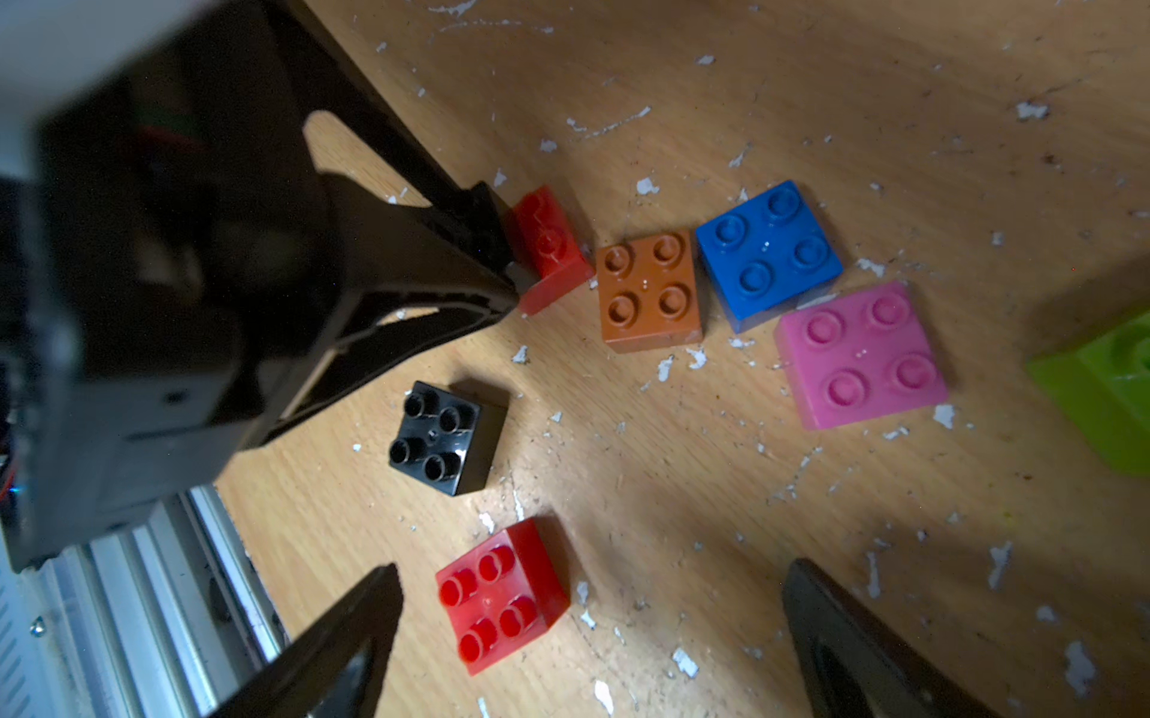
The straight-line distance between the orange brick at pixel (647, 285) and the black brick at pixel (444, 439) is 0.087 m.
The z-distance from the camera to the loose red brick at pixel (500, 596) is 0.127 m.
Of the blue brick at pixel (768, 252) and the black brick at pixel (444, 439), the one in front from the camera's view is the blue brick.
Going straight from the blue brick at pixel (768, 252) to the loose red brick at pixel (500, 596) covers 0.129 m.
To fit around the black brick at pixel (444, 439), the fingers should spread 0.036 m.
